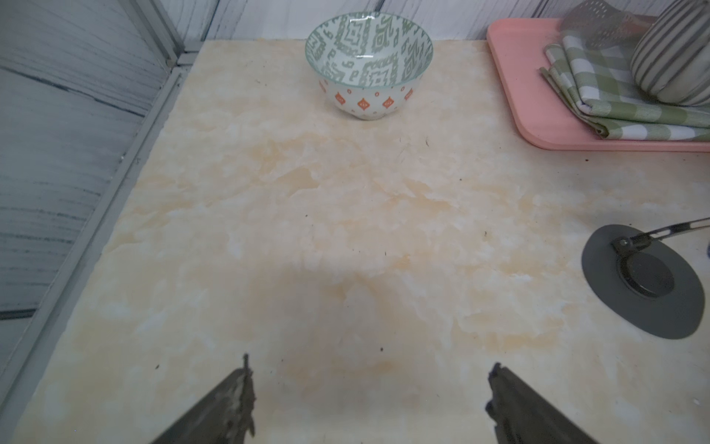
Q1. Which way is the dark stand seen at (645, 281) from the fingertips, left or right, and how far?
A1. 22.0 cm right.

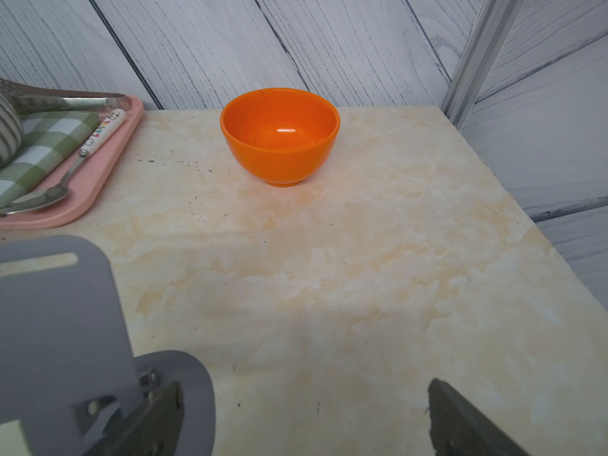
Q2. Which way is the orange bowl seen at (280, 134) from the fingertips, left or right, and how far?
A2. 3.1 cm left.

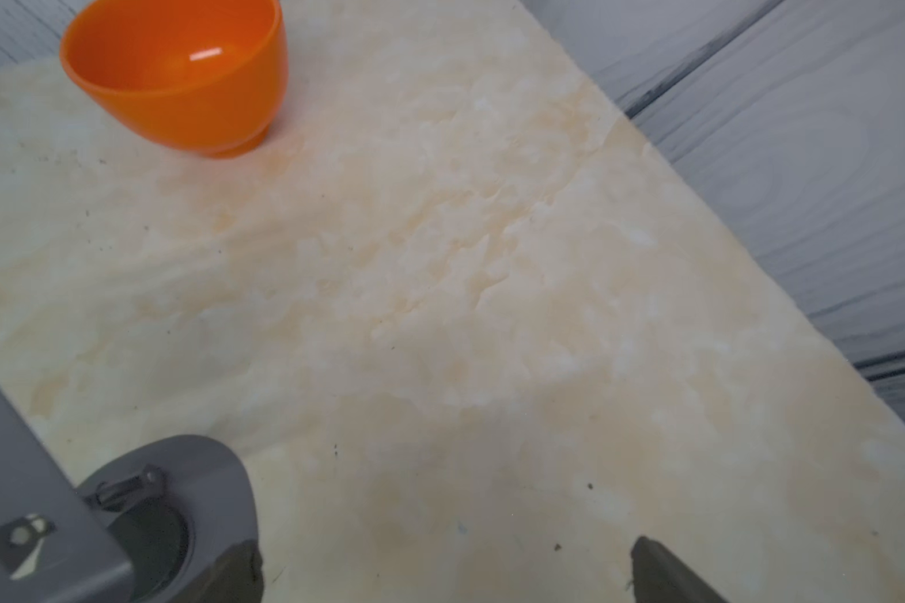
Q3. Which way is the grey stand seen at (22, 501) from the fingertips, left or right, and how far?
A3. 8.7 cm left.

